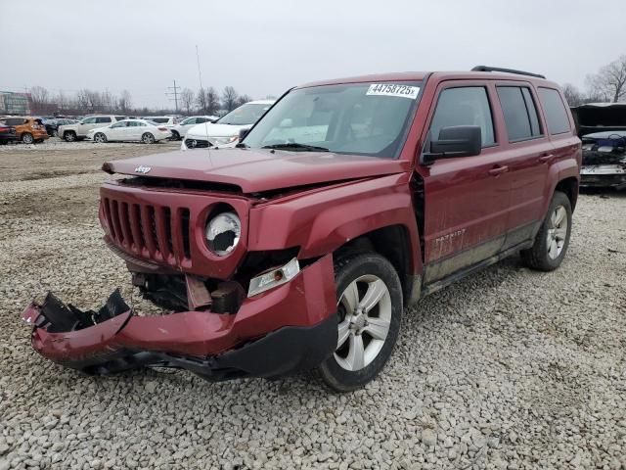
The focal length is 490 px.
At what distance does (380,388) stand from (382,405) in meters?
0.17

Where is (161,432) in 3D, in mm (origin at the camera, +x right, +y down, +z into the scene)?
(-795, 1037, 2576)

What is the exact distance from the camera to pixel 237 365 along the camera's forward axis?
7.44 feet

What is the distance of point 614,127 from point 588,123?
53 centimetres

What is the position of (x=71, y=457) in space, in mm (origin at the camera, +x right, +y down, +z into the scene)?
(-1177, 1086, 2391)

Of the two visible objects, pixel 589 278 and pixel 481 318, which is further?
pixel 589 278

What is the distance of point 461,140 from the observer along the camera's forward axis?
2.97 m

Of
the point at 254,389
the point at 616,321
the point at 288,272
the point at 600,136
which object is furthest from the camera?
the point at 600,136

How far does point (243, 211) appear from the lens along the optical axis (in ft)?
7.37

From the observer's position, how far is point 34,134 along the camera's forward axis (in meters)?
27.5

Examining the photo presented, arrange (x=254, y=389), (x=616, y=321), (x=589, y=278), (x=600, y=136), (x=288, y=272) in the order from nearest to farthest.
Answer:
(x=288, y=272), (x=254, y=389), (x=616, y=321), (x=589, y=278), (x=600, y=136)

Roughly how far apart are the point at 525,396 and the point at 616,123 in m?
10.1

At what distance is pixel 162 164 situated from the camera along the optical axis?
2.80 metres

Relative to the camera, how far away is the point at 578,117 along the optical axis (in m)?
10.8

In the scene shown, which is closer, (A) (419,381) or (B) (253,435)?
(B) (253,435)

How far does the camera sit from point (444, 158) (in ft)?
10.5

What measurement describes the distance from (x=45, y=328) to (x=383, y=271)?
6.57 ft

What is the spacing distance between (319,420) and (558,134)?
3.89m

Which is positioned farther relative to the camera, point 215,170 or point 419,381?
point 419,381

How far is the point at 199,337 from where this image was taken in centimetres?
225

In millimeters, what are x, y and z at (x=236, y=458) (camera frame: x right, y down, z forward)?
(-376, 1096, 2400)

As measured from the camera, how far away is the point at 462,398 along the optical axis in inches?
114

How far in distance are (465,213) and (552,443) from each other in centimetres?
158
